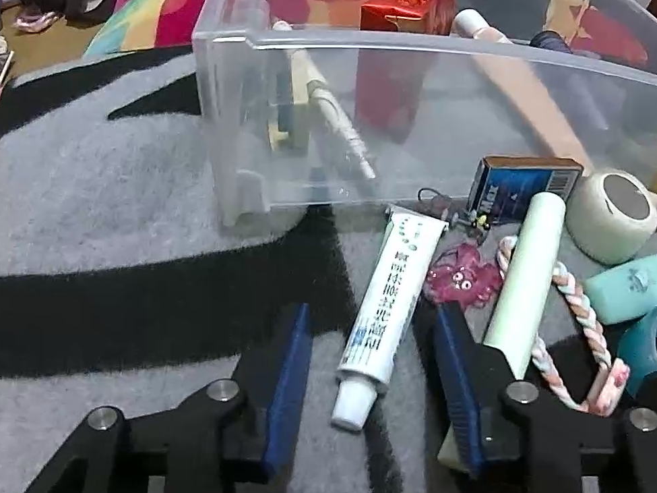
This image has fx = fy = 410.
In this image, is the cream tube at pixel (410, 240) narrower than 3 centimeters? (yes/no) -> Yes
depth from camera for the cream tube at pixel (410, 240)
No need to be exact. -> That's 0.14 meters.
